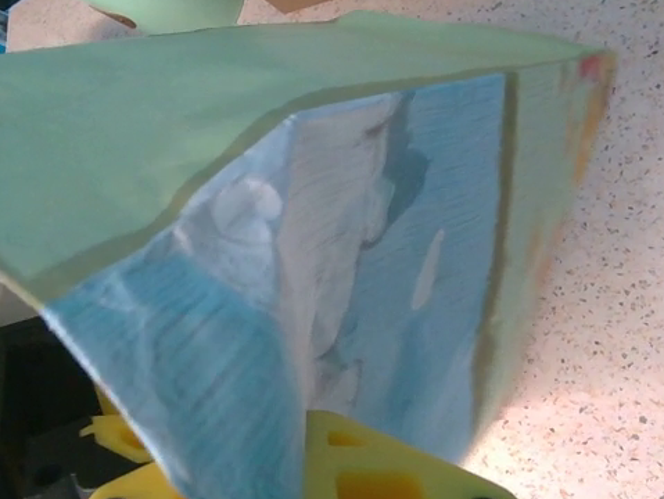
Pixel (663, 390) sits 299mm from the camera.
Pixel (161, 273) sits 55mm from the camera.
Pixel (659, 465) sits 297mm from the camera.
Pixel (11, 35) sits 767mm from the camera.
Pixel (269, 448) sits 63mm from the camera.
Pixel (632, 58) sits 323mm from the camera.
